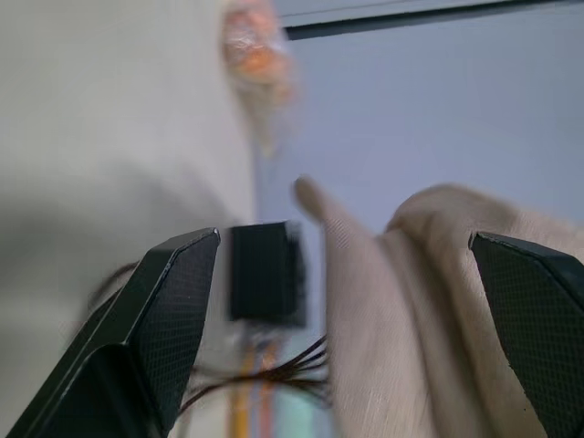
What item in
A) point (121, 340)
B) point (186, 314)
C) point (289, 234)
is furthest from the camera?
point (289, 234)

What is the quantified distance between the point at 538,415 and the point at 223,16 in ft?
1.803

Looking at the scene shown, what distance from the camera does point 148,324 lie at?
6.3cm

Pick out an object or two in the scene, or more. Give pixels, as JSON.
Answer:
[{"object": "cap", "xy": [438, 302]}]

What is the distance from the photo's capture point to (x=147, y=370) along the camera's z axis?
0.205 ft

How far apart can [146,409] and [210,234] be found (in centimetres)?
4.5

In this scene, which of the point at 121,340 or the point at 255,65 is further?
the point at 255,65

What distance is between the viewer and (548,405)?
7.1 centimetres

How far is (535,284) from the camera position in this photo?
73mm

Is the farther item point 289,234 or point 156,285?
point 289,234

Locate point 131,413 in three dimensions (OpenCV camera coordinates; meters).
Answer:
(-0.027, 0.034, 0.063)

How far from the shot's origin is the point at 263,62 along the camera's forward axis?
0.494 meters

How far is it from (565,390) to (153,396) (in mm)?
76

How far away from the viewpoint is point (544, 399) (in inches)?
2.85

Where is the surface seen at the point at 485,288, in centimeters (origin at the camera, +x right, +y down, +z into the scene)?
(5.4, 1.9, 9.8)

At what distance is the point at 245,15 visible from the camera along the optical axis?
1.596 ft

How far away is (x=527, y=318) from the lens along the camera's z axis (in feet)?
0.251

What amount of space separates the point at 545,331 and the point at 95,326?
3.31 inches
